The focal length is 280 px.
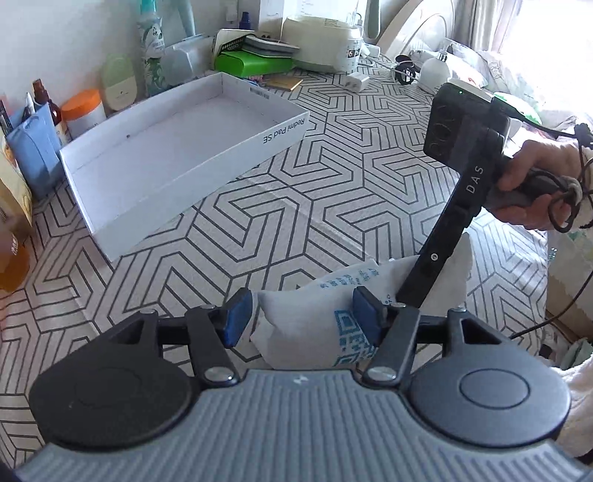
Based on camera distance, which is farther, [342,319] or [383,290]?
[383,290]

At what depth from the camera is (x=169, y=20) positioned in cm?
32.4

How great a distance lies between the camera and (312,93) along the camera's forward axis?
0.43m

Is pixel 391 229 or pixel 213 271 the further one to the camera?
pixel 391 229

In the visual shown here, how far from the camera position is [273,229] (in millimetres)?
246

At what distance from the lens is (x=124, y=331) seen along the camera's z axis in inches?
2.86

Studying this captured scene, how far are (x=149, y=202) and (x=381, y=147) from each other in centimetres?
29.0

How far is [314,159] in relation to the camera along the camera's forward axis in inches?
12.44

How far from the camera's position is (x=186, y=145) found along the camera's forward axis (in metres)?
0.31

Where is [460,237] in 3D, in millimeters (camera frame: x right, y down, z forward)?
(104, 6, 157)

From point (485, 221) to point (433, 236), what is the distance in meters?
0.19

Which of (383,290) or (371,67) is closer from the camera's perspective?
(383,290)

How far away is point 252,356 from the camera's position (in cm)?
17.6

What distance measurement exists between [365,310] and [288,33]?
0.54 meters

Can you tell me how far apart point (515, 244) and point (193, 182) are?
0.38m

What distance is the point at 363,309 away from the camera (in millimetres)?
127

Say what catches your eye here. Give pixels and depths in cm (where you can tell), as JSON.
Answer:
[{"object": "blue holder", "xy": [33, 148]}, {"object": "green case", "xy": [252, 60], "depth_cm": 38.4}, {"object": "white open box", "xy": [178, 148], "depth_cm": 30.2}, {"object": "orange-lidded jar", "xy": [79, 111], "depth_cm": 27.1}, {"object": "white shopping bag", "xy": [307, 314]}]

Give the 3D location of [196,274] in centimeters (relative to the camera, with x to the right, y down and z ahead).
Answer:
(-8.2, 3.7, 20.9)
